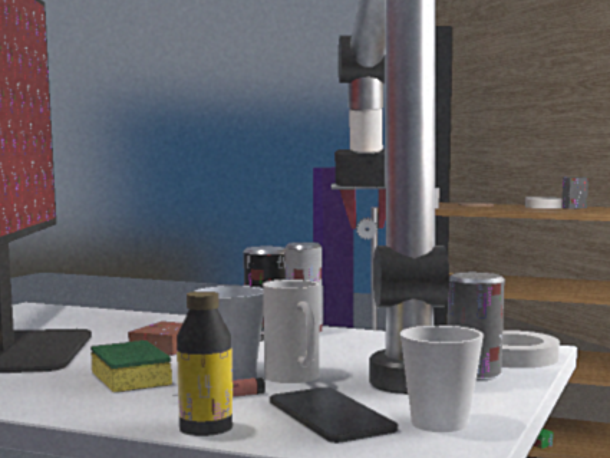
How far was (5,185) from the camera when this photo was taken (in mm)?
1131

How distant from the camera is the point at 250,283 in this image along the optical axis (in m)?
1.28

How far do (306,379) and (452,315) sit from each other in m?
0.19

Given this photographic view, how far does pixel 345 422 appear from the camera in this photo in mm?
810

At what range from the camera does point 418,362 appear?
79.6 centimetres

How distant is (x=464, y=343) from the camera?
2.572 ft

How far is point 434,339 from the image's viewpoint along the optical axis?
857mm

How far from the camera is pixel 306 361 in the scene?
960 mm

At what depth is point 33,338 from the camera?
1.21 meters

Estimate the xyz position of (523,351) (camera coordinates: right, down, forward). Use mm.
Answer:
(272, 152, 1037)

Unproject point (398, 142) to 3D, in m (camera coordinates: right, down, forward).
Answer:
(0.103, -0.094, 0.942)

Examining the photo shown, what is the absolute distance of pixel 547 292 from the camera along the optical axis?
6.931 feet

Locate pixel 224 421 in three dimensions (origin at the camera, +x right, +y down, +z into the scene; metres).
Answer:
(-0.076, 0.184, 0.812)
